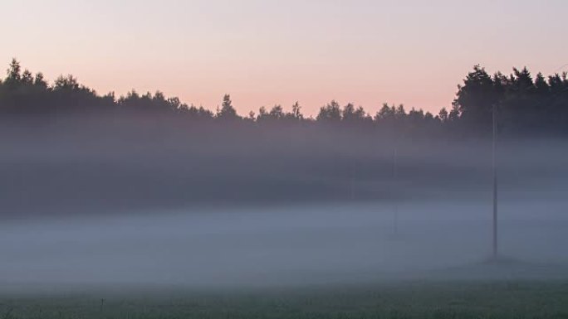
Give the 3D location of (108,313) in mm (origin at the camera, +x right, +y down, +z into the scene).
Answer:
(-3638, 3199, 20000)

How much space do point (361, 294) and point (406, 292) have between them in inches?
67.3

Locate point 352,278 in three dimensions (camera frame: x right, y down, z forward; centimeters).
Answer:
(300, 523, 4222)

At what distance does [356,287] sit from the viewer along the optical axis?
32281 mm

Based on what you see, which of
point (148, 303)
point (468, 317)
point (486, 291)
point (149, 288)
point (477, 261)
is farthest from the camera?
point (477, 261)

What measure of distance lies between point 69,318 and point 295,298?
8.82 m

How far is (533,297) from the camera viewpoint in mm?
25031

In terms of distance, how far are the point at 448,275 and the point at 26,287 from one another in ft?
64.6

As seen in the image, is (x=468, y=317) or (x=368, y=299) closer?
(x=468, y=317)

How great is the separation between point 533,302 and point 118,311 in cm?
962

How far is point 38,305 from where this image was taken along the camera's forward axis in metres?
23.5

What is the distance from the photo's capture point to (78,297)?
92.6 ft

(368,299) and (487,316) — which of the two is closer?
(487,316)

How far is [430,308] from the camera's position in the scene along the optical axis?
818 inches

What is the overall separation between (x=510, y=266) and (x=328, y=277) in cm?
1369

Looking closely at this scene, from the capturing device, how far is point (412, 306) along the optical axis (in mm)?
21453

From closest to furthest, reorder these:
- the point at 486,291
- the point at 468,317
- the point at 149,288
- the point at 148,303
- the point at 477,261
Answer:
the point at 468,317 < the point at 148,303 < the point at 486,291 < the point at 149,288 < the point at 477,261

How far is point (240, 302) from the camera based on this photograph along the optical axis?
24.0m

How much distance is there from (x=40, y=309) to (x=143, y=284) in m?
17.8

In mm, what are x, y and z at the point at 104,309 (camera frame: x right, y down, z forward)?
(-4015, 3357, 21562)

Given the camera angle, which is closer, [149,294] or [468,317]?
[468,317]

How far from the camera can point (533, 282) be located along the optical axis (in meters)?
34.4

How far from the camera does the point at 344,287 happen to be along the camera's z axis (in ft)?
109
